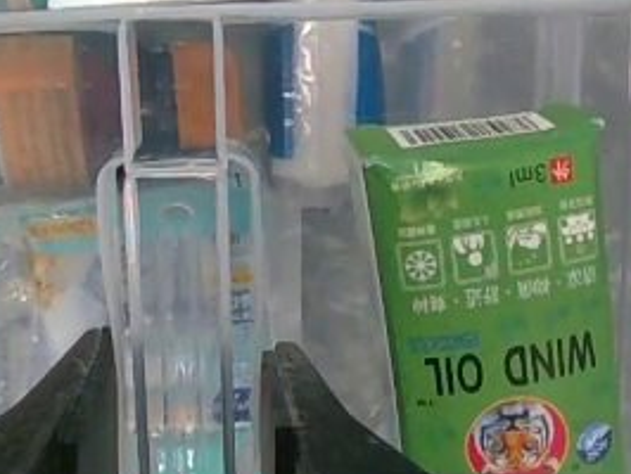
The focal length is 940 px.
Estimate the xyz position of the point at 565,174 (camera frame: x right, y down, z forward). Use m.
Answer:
(0.034, -0.009, 0.131)

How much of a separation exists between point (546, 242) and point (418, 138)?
0.023m

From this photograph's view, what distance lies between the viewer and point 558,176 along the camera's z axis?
131 mm

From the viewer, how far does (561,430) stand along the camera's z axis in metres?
0.139

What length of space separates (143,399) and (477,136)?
0.214 ft

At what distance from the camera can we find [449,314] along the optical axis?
0.133 meters

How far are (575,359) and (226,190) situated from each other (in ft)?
0.183

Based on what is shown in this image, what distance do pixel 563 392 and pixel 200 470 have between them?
2.43 inches

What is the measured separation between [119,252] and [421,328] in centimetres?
4.6

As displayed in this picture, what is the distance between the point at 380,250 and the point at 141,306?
0.040 metres

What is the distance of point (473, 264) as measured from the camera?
131mm

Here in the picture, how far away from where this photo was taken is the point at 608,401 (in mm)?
141

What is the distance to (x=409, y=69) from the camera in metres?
0.257

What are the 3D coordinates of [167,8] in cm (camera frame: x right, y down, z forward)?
(-2.0, -3.1, 12.4)

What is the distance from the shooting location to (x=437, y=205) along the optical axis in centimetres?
12.9

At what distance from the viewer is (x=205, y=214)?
0.456ft

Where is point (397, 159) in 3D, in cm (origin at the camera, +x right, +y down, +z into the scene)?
(1.1, -1.0, 12.8)

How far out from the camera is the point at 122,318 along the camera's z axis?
0.474 ft
